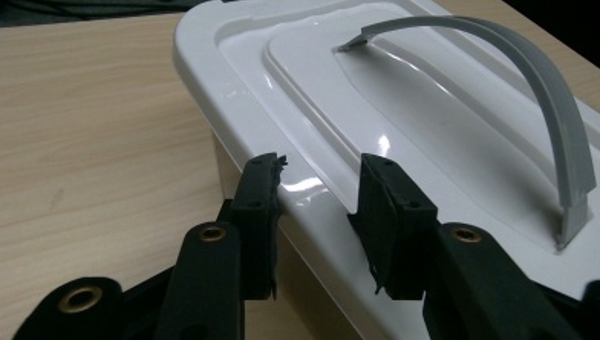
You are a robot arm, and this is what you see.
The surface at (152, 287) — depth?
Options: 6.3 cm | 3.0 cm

6.3 cm

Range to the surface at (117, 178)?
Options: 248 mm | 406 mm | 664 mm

248 mm

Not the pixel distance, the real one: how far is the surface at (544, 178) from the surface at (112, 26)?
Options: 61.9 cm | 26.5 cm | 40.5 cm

40.5 cm

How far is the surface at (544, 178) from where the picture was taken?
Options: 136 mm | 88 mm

136 mm

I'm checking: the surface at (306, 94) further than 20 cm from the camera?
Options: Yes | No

No

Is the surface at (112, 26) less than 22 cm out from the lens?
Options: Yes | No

No

